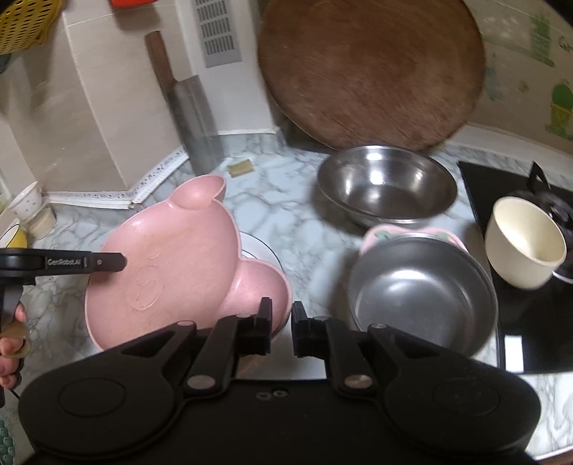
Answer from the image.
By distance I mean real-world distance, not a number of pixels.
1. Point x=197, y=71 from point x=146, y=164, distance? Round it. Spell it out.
Twenty-one centimetres
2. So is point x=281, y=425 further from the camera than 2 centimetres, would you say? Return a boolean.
True
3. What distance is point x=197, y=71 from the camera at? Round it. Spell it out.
Forty-one centimetres
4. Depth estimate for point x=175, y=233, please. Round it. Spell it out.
Twenty-three centimetres
